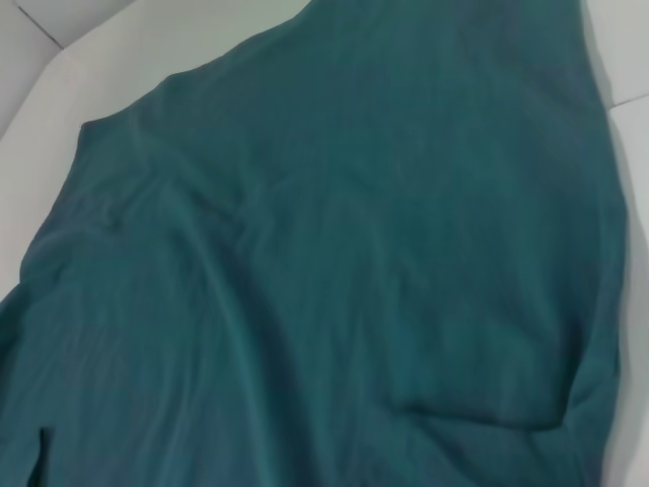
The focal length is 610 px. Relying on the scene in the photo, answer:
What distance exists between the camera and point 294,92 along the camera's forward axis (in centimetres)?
48.1

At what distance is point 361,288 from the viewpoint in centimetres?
31.1

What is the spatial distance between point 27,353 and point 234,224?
19.9 cm

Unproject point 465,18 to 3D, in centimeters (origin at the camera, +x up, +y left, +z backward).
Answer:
(14.9, -8.9, -40.5)

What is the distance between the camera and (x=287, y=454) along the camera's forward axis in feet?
0.892

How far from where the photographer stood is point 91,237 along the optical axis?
0.527 meters

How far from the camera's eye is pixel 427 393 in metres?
0.253

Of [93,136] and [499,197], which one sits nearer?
[499,197]

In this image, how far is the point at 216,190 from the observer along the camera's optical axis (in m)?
0.457

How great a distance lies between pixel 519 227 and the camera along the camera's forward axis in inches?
10.94

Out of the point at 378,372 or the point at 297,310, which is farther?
the point at 297,310

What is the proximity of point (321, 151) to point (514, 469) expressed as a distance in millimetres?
250

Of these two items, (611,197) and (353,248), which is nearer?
(611,197)

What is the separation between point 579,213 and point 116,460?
0.271 m

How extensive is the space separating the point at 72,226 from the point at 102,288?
0.122 meters

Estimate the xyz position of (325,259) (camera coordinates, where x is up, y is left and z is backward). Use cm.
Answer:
(-0.7, 0.3, -34.2)

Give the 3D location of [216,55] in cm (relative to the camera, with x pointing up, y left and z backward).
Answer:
(19.6, 11.6, -63.3)

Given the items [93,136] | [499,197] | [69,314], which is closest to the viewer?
[499,197]

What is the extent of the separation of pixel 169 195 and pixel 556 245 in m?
0.323

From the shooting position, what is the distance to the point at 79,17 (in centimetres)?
100.6

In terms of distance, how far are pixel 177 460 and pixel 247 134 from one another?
25.9 cm

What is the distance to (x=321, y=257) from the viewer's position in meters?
0.344

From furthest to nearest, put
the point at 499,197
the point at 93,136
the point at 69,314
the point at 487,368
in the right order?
the point at 93,136
the point at 69,314
the point at 499,197
the point at 487,368
